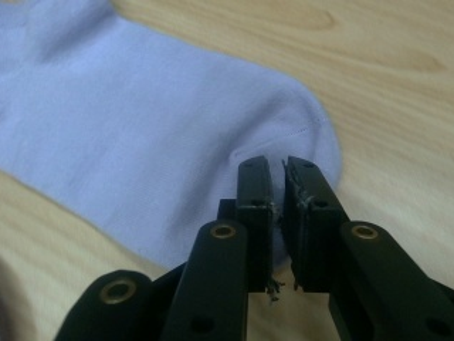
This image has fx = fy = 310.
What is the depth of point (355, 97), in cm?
12.8
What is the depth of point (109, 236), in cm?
10.9
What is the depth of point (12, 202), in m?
0.11
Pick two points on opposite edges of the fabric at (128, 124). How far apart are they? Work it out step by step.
Actual size: about 8.3 cm
Edge pixels: (89, 219), (165, 35)
Size in pixels = sqrt((165 - 89)^2 + (219 - 35)^2) = 199 px
